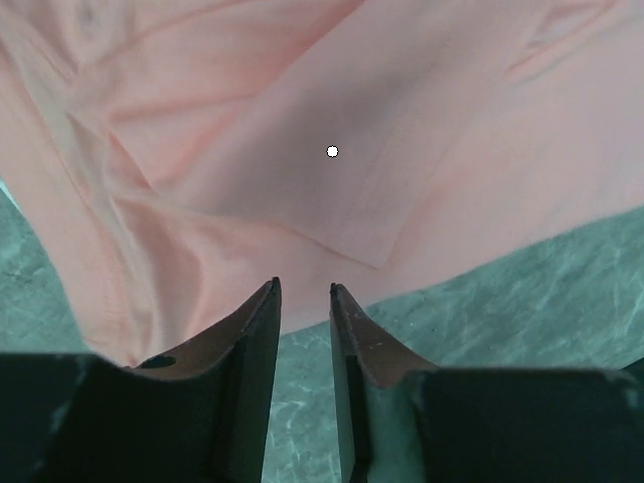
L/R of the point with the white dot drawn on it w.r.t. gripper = right
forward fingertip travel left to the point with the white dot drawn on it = 0.07 metres
